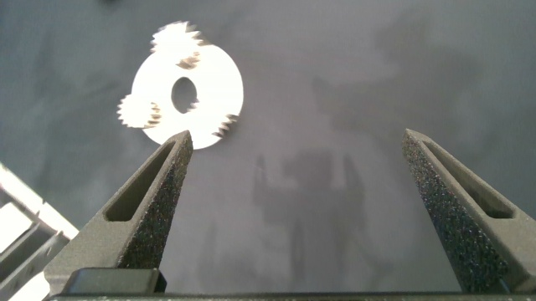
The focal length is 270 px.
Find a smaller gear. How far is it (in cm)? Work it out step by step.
Position in the image: (138, 112)
Edge pixels: (134, 127), (143, 101)
Apparent size = √((143 - 134)² + (127 - 101)²) = 28 px
Real size ≈ 3.2 cm
Distance from the camera = focal length × real size / apparent size = 270 × 3.2 / 28 = 30.9 cm
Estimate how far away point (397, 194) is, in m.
0.31
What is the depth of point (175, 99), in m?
0.35
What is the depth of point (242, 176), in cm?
34.0
